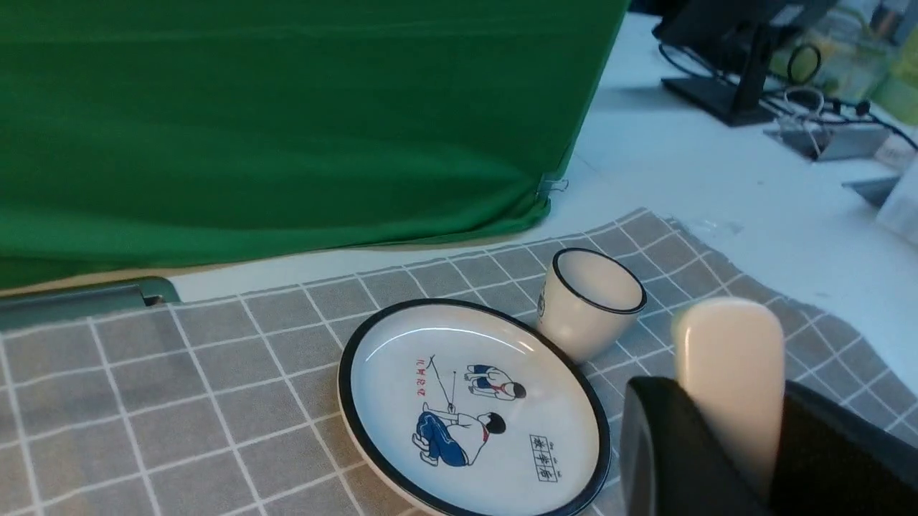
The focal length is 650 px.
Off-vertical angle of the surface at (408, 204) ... 3 deg
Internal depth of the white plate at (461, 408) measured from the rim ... 0.8 inches
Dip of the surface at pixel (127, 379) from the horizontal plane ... 1 deg
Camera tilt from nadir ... 56 deg
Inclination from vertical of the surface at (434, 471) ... 87 deg
